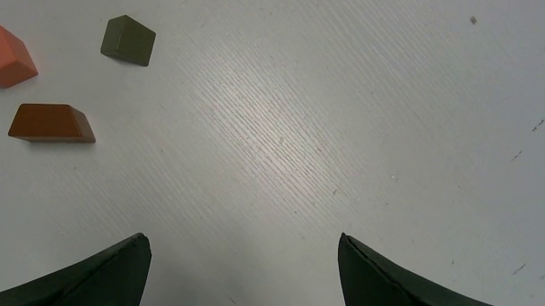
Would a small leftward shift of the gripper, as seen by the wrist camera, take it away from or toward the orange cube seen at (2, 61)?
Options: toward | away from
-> toward
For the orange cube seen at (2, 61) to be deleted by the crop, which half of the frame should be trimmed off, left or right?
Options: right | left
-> left
